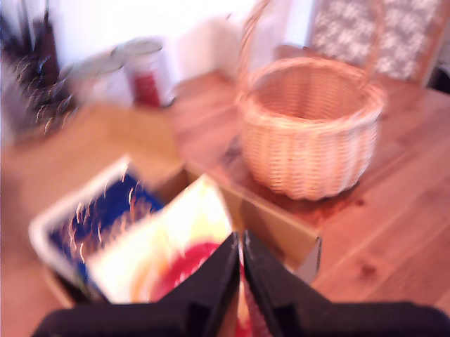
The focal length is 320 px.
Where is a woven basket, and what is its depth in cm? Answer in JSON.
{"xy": [311, 109], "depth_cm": 54.3}
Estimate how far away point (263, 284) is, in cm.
8.8
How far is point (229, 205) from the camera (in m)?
0.395
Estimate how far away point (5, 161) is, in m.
0.472
